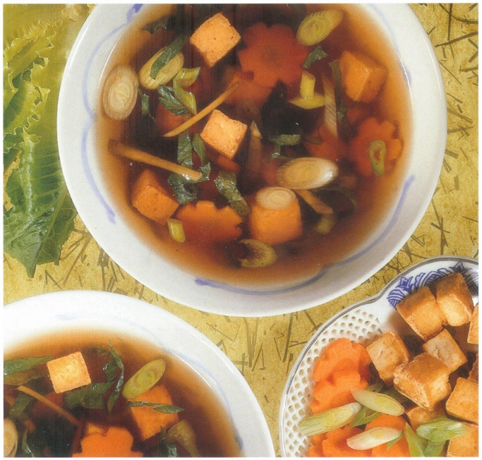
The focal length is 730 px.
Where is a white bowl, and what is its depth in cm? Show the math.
Pixel: (235, 294)
Edge pixels: (65, 176), (438, 173)
Size in pixels = √((438 - 65)² + (176 - 173)²) = 373 px
Real size ≈ 14.9 cm
Depth = focal length · real size / size in pixels = 730 · 14.9 / 373 = 29.2 cm
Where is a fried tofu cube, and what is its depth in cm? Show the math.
Pixel: (152, 415)
Edge pixels: (144, 440), (161, 385)
Size in pixels = √((161 - 144)² + (440 - 385)²) = 58 px
Real size ≈ 2.5 cm
Depth = focal length · real size / size in pixels = 730 · 2.5 / 58 = 31.5 cm
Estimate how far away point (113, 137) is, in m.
0.30
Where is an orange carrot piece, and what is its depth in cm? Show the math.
Pixel: (272, 54)
Edge pixels: (243, 34), (300, 75)
Size in pixels = √((300 - 243)² + (75 - 34)²) = 70 px
Real size ≈ 2.9 cm
Depth = focal length · real size / size in pixels = 730 · 2.9 / 70 = 30.2 cm
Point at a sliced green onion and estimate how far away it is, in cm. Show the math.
Pixel: (329, 419)
Edge pixels: (300, 430), (360, 407)
Size in pixels = √((360 - 300)² + (430 - 407)²) = 64 px
Real size ≈ 2.8 cm
Depth = focal length · real size / size in pixels = 730 · 2.8 / 64 = 31.9 cm
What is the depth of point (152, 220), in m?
0.31
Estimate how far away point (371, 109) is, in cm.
30.4
